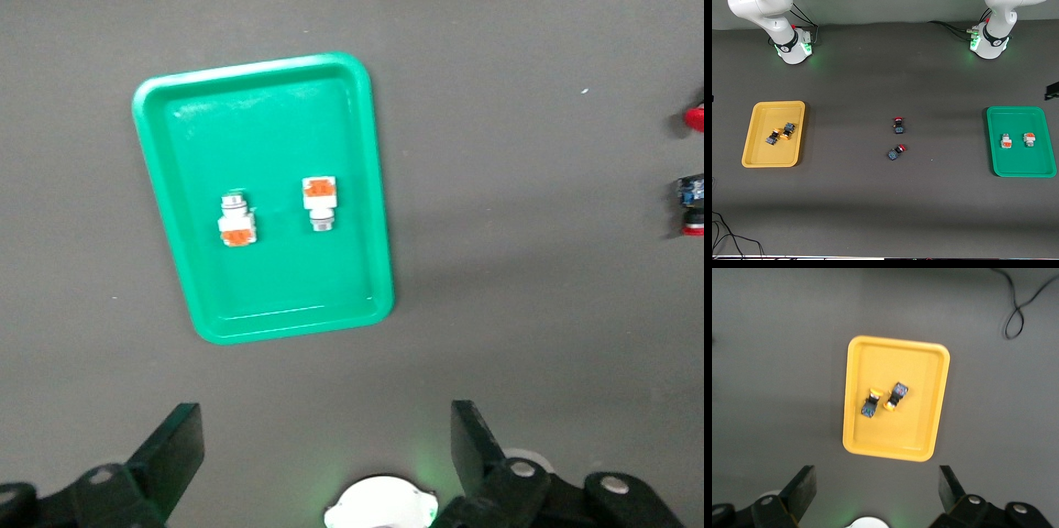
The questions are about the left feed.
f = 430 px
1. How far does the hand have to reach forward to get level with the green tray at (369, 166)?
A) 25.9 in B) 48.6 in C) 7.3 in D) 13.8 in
D) 13.8 in
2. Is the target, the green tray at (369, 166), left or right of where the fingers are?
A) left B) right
B) right
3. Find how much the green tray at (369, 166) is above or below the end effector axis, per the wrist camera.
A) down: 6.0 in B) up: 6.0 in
B) up: 6.0 in
